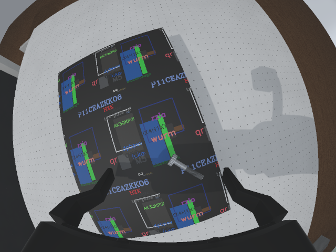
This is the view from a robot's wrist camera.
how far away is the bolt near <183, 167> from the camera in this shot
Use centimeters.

Around 9.8 cm.

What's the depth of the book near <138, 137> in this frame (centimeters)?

Around 10.7 cm.

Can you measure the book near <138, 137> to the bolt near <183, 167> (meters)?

Around 0.042 m.

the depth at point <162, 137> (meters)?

Around 0.107 m.

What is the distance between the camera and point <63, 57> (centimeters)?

Around 14.7 cm.

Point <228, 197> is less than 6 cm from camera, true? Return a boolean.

False

